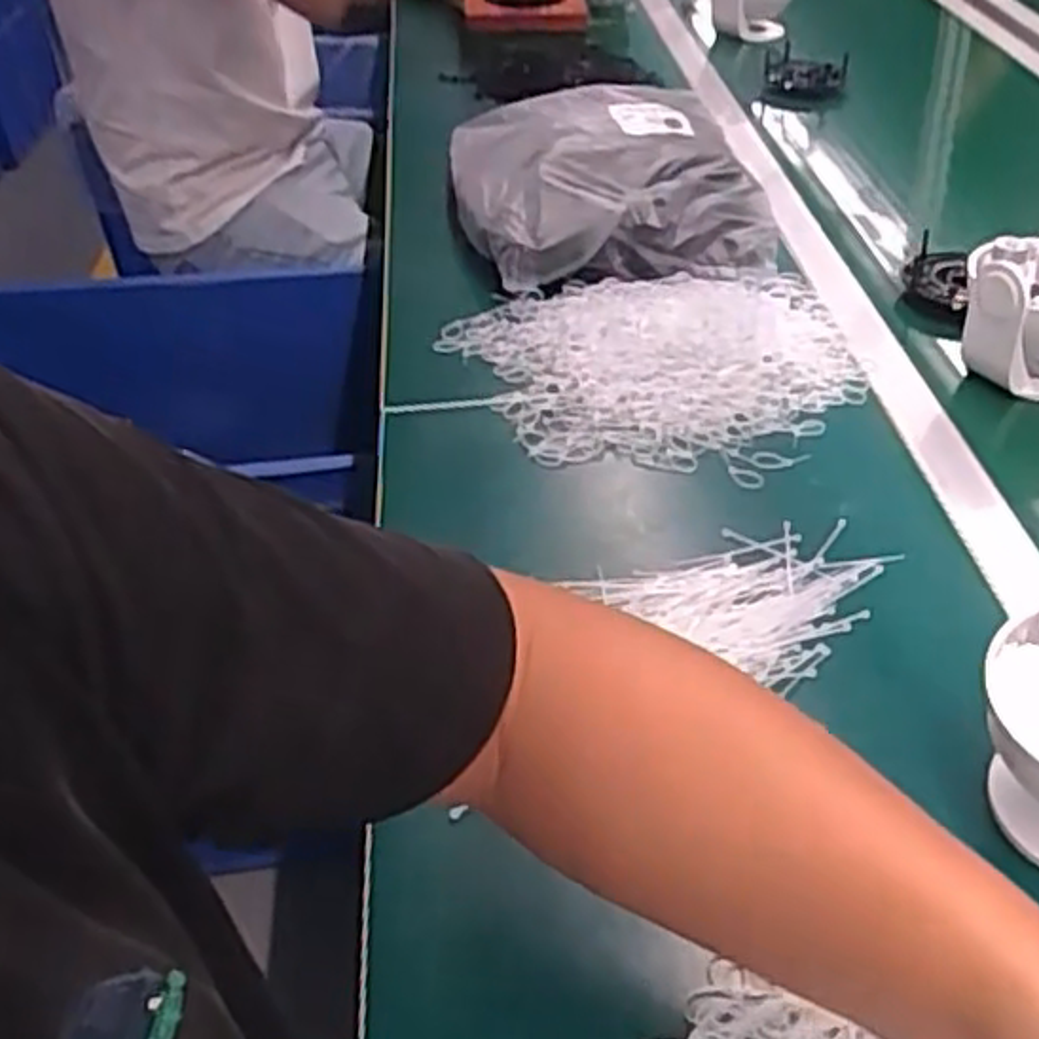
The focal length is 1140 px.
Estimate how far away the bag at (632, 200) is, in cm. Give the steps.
Edges: (457, 218), (761, 188)
True size ~ 27.8 cm
Apparent size = sqrt((761 - 457)**2 + (218 - 188)**2) = 305 px
Distance = focal length * true size / apparent size = 1140 * 27.8 / 305 = 103.9 cm
